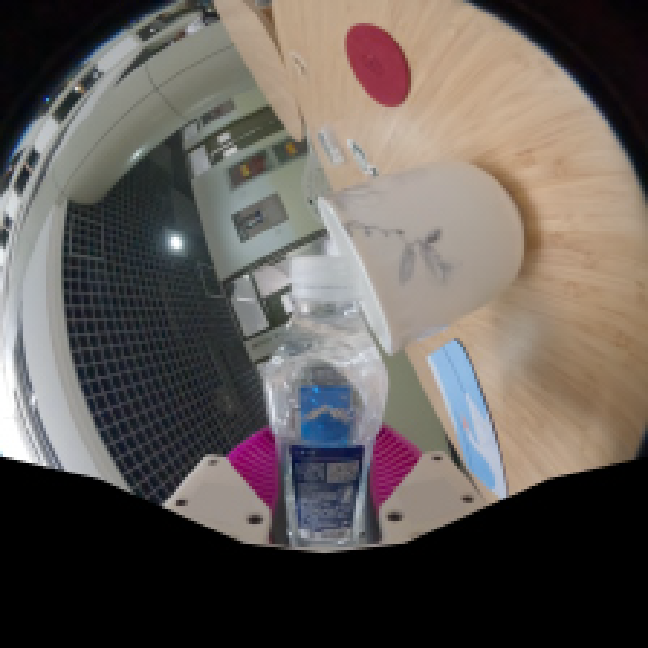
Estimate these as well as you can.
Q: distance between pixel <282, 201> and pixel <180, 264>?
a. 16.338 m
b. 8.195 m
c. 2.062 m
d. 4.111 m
c
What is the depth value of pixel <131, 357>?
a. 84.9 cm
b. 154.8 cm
b
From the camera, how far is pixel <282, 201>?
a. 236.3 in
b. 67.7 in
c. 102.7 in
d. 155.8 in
d
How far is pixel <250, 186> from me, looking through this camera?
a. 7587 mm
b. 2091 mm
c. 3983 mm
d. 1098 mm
c
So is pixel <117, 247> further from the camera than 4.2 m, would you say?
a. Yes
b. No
b
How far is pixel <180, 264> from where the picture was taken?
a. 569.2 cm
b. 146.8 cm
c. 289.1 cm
c
